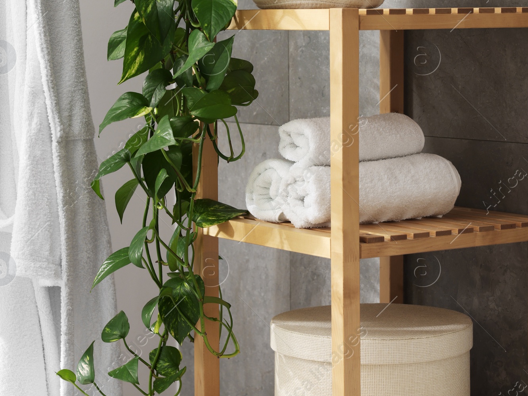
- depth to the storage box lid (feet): 7
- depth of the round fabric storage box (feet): 7
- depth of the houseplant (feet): 7
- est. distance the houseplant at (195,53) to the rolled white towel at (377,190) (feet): 1
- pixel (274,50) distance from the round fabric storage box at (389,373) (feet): 3
